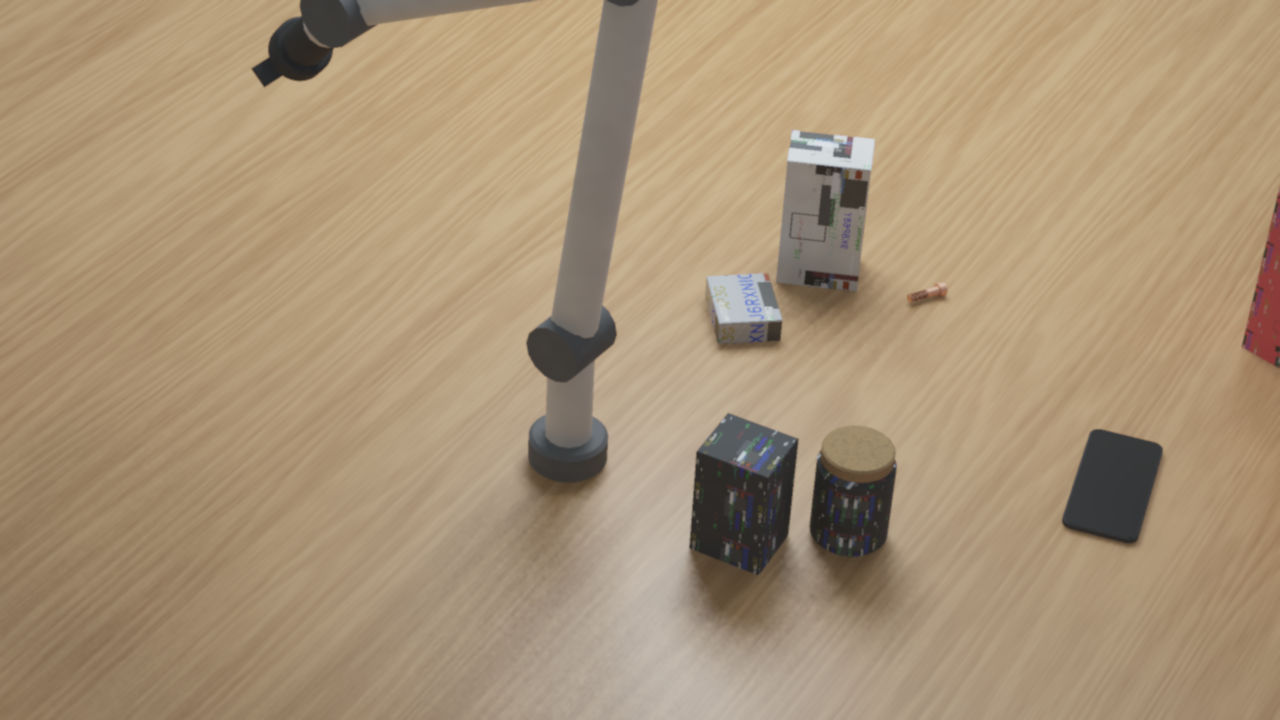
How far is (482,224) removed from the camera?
2958 millimetres

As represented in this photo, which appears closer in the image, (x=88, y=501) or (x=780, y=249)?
(x=88, y=501)

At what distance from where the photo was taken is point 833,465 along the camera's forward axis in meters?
2.488

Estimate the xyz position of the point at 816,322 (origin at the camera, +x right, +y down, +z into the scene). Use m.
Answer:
(0.192, -0.041, 2.842)

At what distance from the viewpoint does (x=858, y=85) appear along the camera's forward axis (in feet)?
10.571

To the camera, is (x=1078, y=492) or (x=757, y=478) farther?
(x=1078, y=492)

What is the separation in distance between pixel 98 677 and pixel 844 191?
956 millimetres

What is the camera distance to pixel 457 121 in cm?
312.0

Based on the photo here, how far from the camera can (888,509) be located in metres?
2.529

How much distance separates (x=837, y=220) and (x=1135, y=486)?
17.49 inches

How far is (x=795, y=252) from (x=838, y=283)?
62mm

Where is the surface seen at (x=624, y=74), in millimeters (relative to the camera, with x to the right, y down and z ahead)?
(-14, -252, 2305)

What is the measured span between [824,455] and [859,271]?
0.467 metres

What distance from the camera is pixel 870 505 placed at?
8.213ft

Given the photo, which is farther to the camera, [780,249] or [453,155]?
[453,155]

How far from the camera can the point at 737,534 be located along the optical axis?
2.505 m

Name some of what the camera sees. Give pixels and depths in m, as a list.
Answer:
- jar [853,491]: 2.490 m
- phone [1113,486]: 2.637 m

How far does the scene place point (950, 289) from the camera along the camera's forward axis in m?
2.900
